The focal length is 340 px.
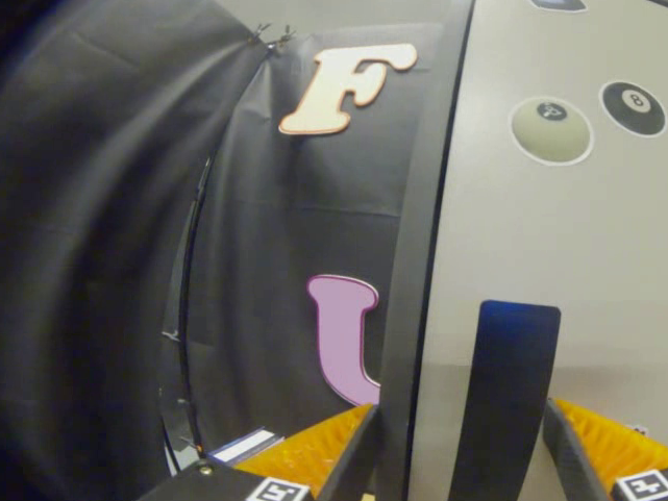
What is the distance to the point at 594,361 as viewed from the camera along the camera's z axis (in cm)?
10.6

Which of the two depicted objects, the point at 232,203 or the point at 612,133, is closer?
the point at 612,133

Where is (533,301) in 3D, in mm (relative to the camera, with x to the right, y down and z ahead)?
(80, 24, 121)

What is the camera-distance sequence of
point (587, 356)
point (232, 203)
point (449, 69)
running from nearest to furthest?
point (587, 356), point (449, 69), point (232, 203)

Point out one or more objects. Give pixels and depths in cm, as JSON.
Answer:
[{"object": "black ball", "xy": [633, 107], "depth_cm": 11.7}, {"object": "pale ball", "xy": [551, 130], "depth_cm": 13.1}, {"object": "cabinet door", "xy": [623, 300], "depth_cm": 10.6}, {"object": "long dark handle", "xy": [503, 420], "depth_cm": 11.2}]

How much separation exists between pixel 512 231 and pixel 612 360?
8.2 centimetres

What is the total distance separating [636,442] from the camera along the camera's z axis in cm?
5.9

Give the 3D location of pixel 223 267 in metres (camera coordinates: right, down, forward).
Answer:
(-0.249, 0.036, 0.731)

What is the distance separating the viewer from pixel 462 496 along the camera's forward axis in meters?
0.110

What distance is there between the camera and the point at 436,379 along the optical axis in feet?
0.422

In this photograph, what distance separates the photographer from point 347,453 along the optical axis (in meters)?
0.097

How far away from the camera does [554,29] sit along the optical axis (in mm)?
142

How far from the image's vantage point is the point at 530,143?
134 millimetres

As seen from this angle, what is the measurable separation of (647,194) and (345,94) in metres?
0.669

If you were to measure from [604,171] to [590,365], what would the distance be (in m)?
0.106

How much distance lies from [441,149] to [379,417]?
14.0 centimetres

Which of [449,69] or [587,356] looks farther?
[449,69]

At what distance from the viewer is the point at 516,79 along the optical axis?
143mm
